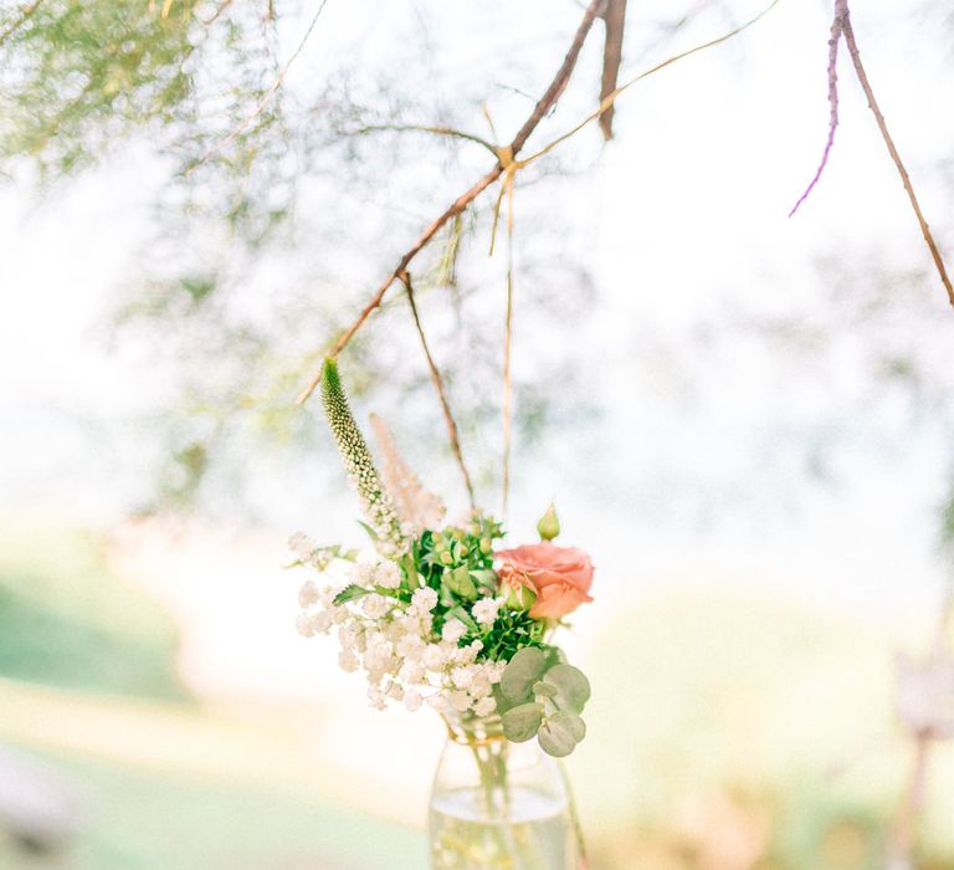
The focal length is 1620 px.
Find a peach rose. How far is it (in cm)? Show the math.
Location: (548, 577)
Endpoints: (495, 554), (591, 598)
Apparent size = √((591 - 495)² + (598 - 554)²) = 106 px
Actual size ≈ 5.3 cm
Distance = focal length · actual size / apparent size = 1620 · 5.3 / 106 = 81.0 cm
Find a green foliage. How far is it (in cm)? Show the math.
Location: (359, 457)
Endpoints: (324, 361), (394, 544)
Apparent size = √((394 - 324)² + (544 - 361)²) = 196 px
Actual size ≈ 10.0 cm
Distance = focal length · actual size / apparent size = 1620 · 10.0 / 196 = 82.7 cm
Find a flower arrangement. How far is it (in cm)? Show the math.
Location: (446, 602)
Endpoints: (323, 370), (580, 740)
Apparent size = √((580 - 323)² + (740 - 370)²) = 450 px
Actual size ≈ 22.5 cm
Distance = focal length · actual size / apparent size = 1620 · 22.5 / 450 = 81.0 cm
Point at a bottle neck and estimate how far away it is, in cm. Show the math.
Location: (473, 728)
Endpoints: (445, 723), (503, 735)
Apparent size = √((503 - 445)² + (735 - 723)²) = 59 px
Actual size ≈ 3.1 cm
Distance = focal length · actual size / apparent size = 1620 · 3.1 / 59 = 85.1 cm
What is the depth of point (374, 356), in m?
1.045
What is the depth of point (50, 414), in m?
1.072
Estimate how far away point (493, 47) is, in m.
0.978
